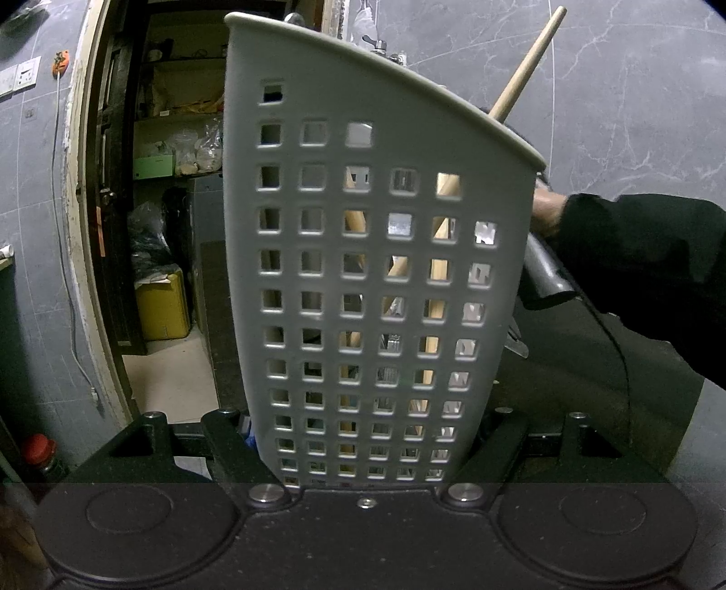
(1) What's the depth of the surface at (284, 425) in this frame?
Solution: 0.088 metres.
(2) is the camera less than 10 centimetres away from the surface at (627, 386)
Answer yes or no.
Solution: No.
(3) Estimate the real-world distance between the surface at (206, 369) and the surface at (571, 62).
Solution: 1.561 metres.
